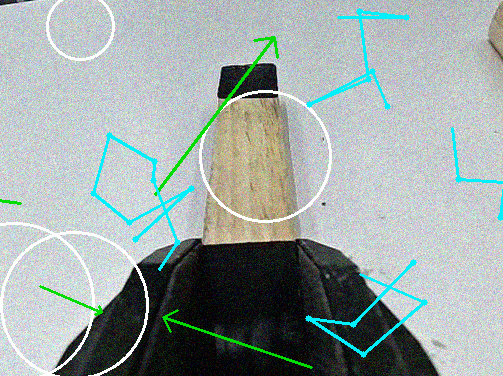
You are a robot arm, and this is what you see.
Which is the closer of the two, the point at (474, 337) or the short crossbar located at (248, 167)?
point at (474, 337)
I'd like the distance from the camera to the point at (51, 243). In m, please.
0.127
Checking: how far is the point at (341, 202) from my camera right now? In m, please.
0.127
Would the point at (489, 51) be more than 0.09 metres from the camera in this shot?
Yes.
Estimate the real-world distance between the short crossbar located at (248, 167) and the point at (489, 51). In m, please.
0.178
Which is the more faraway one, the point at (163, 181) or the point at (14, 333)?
point at (163, 181)
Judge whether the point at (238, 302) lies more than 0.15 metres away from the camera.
No.
